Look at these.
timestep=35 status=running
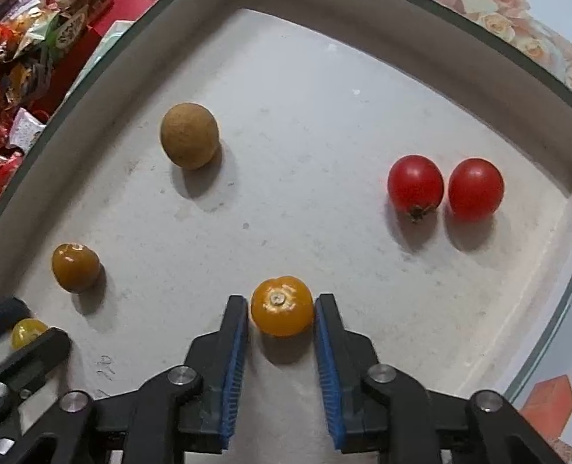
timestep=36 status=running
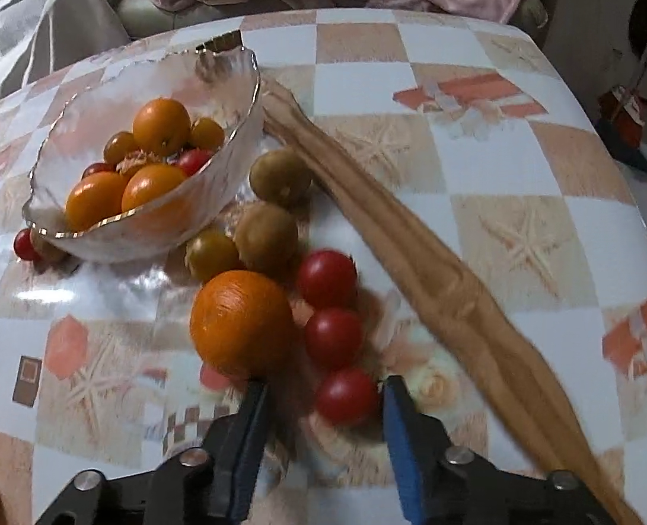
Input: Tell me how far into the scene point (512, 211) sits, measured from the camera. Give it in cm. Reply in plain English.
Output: 15.8 centimetres from the camera.
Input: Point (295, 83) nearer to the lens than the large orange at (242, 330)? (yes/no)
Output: No.
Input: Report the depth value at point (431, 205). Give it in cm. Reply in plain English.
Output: 16.3 centimetres or so.
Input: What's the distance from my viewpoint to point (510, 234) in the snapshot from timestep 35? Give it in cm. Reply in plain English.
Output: Depth: 12.4 centimetres.
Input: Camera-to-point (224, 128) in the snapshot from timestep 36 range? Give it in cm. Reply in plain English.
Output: Close to 18.2 centimetres.
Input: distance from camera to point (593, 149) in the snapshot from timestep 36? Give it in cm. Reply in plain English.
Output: 17.8 centimetres or so.
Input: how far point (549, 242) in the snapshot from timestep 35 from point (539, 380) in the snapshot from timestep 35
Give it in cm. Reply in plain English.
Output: 5.8 centimetres or so.
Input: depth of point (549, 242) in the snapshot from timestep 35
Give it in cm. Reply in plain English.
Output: About 12.0 centimetres from the camera.
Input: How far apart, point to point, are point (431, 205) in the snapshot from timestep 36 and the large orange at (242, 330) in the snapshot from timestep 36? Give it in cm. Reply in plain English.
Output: Close to 10.5 centimetres.
